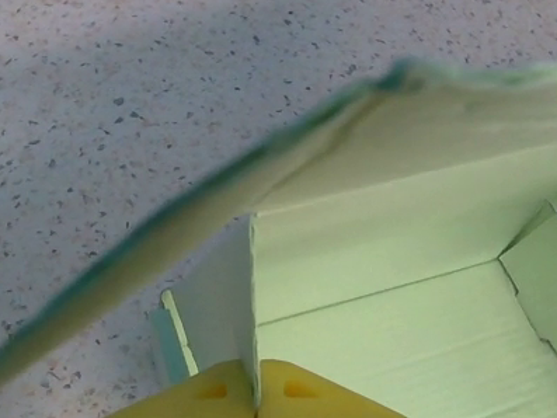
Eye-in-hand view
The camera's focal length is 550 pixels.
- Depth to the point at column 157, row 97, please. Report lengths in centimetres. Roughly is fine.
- 23 cm
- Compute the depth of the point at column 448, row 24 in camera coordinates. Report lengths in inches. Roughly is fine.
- 11 in
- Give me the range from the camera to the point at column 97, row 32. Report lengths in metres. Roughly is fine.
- 0.23 m
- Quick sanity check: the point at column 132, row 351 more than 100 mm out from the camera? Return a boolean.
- true
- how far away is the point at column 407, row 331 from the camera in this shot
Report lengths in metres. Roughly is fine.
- 0.21 m
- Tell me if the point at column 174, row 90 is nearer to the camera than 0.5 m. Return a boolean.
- true
